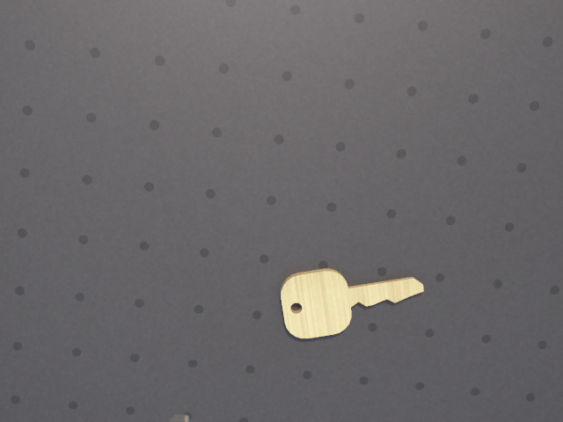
The distance between the camera and the key at (333, 300) comes out to 8.0 in.
The distance between the lens and the spot at (187, 62) is 7.4 in.
The distance from the camera to the spot at (414, 302) is 8.2 in.
